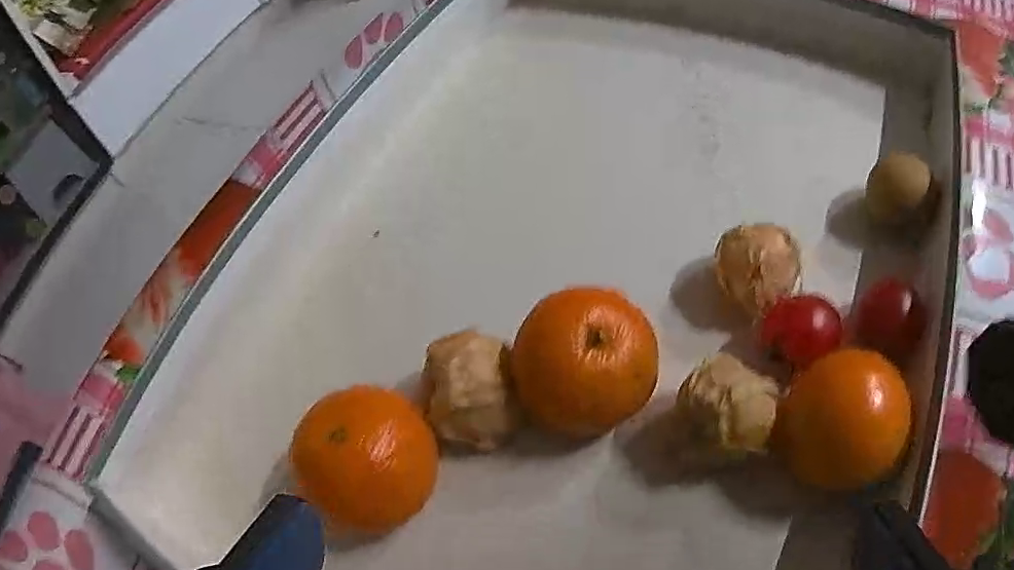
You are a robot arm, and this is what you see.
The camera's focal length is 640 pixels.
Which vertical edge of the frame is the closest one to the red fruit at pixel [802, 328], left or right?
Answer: right
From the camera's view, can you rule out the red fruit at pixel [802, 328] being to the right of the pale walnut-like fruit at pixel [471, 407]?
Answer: no
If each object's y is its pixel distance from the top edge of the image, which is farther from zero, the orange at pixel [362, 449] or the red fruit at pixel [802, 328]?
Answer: the orange
